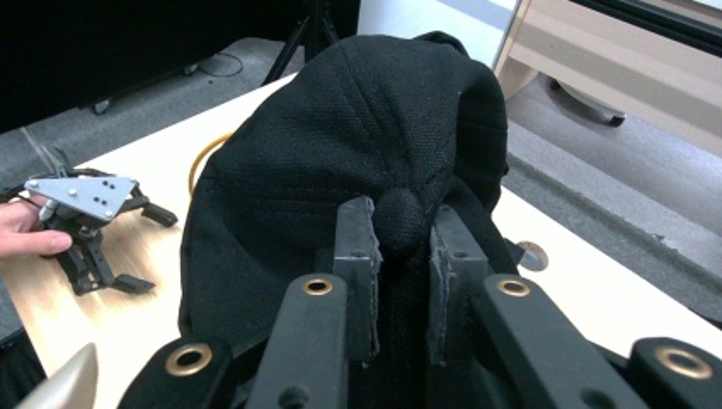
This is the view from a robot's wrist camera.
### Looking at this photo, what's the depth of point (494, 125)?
~6.3 inches

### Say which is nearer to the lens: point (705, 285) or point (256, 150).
point (256, 150)

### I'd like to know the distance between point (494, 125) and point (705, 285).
~59.3 inches

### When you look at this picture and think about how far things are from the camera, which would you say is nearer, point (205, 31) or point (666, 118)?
point (666, 118)

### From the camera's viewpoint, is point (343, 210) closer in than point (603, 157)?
yes

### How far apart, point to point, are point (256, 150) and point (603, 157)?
~70.1 inches

